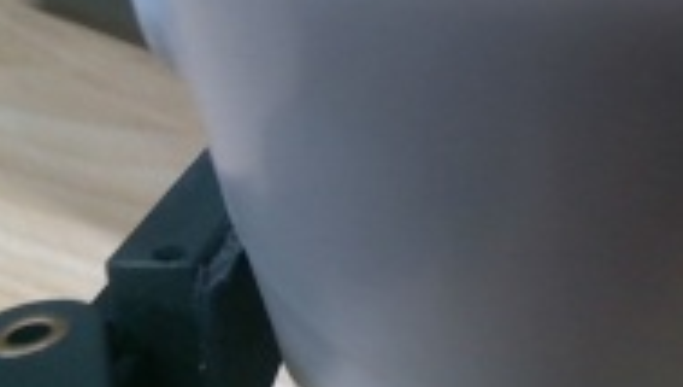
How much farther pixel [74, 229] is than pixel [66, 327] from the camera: 13.8 centimetres.
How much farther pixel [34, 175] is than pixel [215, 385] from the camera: 14.8 centimetres.
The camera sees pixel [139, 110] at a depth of 24.2 centimetres.
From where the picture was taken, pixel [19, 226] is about 21.1 centimetres away.
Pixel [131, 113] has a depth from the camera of 24.0 centimetres.
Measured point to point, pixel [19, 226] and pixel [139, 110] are 4.9 centimetres apart.
